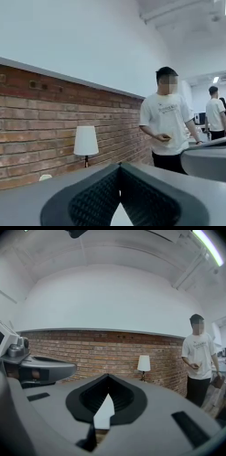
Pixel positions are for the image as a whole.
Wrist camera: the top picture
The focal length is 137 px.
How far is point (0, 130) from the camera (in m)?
0.533
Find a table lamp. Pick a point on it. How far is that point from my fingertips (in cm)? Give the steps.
Where the fingertips would meet: pixel (129, 163), depth ≈ 11.0 cm
Table lamp: pixel (86, 141), depth ≈ 79.6 cm
Forward = object depth - fingertip depth = 79.6 - 11.0 = 68.6 cm
Right of the fingertips ≈ -20.8 cm
Down from the fingertips ≈ 19.7 cm
Total distance = √(forward² + right² + down²) = √(68.6² + (-20.8)² + 19.7²) = 74.3 cm
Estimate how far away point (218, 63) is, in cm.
307.8
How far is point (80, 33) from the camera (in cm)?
88.0
